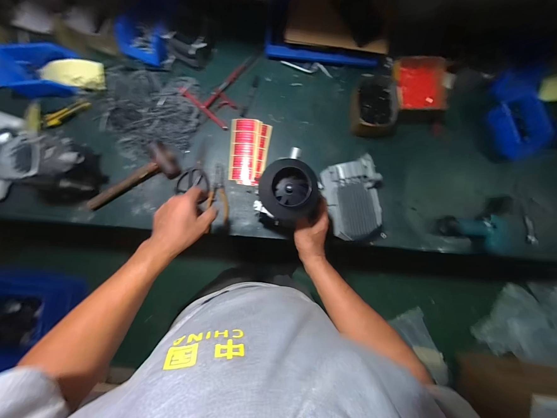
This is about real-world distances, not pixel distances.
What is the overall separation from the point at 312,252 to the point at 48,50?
0.92m

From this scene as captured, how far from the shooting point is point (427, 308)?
1446 millimetres

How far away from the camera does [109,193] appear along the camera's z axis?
67.9 cm

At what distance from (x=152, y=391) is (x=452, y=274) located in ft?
5.54

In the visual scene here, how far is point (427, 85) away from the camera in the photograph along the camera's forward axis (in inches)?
27.48

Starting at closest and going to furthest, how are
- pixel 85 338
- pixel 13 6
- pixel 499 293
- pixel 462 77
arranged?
pixel 85 338 < pixel 13 6 < pixel 462 77 < pixel 499 293

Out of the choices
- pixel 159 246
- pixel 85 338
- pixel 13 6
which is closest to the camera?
pixel 85 338

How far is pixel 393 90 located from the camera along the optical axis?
680 millimetres

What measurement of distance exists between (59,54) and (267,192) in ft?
2.66

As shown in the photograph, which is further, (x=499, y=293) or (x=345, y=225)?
(x=499, y=293)

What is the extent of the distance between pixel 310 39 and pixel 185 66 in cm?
38.6

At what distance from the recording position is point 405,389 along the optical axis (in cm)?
23.0

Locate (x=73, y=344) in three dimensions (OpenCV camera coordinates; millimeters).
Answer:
(-249, 164, 290)

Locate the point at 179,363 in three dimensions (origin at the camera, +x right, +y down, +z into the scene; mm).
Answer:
(-86, 135, 208)

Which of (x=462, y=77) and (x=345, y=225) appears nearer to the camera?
(x=345, y=225)

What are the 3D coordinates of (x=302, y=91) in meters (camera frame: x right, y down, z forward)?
(0.075, -0.372, 0.755)

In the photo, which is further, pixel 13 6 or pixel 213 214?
pixel 13 6

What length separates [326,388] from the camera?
0.20m

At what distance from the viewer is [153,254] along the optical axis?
14.84 inches

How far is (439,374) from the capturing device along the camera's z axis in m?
1.37

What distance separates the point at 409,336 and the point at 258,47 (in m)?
1.64

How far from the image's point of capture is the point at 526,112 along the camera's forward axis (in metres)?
0.78

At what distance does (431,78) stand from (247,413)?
34.28 inches
